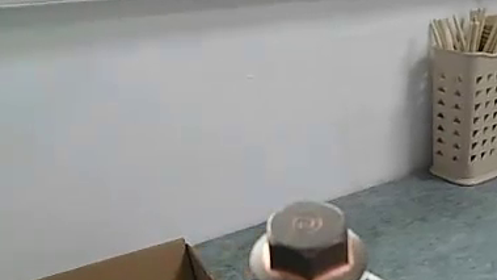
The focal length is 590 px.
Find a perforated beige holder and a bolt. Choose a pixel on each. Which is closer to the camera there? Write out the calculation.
Perforated beige holder: pixel (487, 95), depth ≈ 67.3 cm
Bolt: pixel (306, 233), depth ≈ 11.3 cm
Depths: 11.3 < 67.3
Answer: bolt
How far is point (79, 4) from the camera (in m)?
0.46
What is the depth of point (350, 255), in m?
0.12
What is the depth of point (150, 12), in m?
0.49
